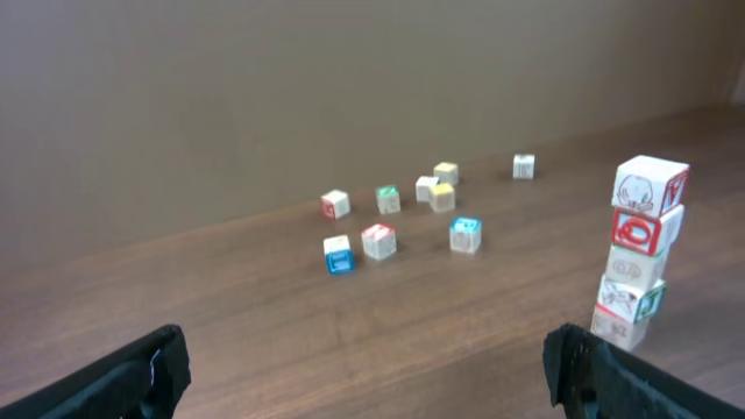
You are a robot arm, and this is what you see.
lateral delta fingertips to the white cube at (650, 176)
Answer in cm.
right: 17.6
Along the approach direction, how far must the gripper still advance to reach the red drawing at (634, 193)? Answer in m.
0.158
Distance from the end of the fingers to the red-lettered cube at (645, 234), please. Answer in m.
0.242
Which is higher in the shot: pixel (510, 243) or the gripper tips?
pixel (510, 243)
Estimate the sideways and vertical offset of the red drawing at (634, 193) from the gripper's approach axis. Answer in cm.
right: 17.4 / down: 2.7
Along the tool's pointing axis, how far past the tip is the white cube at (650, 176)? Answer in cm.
15.3
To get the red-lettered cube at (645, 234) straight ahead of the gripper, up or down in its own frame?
down
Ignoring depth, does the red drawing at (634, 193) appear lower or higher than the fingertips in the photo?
higher
